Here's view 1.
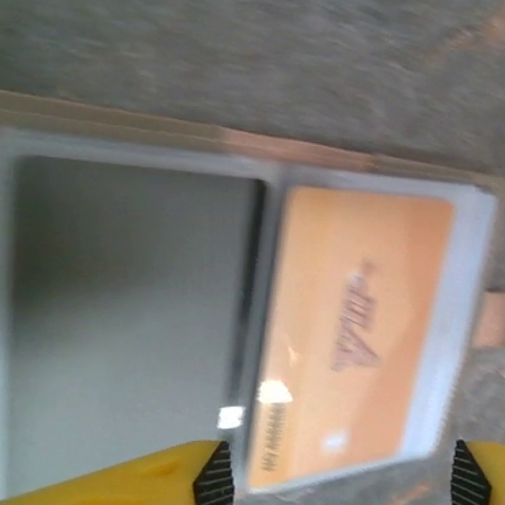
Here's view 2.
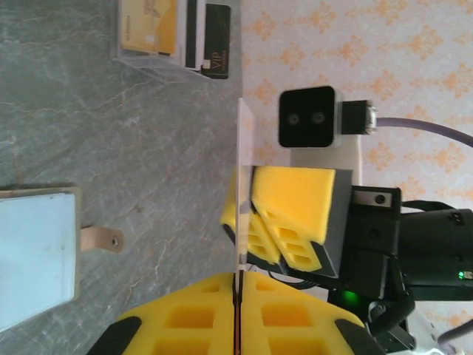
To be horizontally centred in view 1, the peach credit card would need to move left.
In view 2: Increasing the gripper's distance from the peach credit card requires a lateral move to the right.
